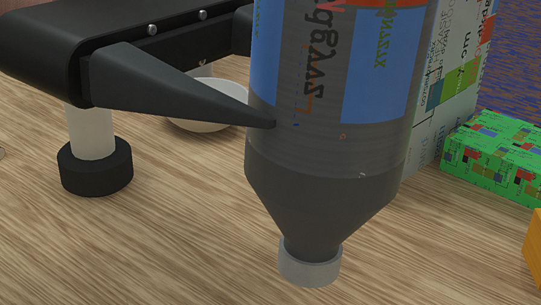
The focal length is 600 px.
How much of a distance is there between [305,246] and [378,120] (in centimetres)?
7.4

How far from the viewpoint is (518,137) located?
611mm

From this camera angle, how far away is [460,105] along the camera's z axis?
639mm

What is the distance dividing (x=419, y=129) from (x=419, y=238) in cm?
11.3

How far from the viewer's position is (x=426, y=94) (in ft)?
1.869

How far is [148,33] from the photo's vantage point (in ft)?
0.877

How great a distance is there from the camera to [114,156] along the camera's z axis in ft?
1.861

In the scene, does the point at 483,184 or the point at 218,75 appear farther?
the point at 218,75

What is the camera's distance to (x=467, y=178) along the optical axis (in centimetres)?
61.0

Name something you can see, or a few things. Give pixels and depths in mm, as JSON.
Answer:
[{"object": "bottle", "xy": [332, 118], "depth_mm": 213}]

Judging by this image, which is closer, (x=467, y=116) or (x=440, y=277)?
(x=440, y=277)

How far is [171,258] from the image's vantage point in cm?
50.1

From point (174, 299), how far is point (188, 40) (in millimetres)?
246

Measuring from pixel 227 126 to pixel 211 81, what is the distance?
0.084m

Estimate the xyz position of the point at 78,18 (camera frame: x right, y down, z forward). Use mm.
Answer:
(-83, -58, 262)

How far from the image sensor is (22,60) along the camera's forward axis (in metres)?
0.253

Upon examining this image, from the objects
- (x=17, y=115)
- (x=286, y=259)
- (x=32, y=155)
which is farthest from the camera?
(x=17, y=115)

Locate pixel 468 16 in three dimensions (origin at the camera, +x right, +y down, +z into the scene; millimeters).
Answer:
(186, -128, 569)
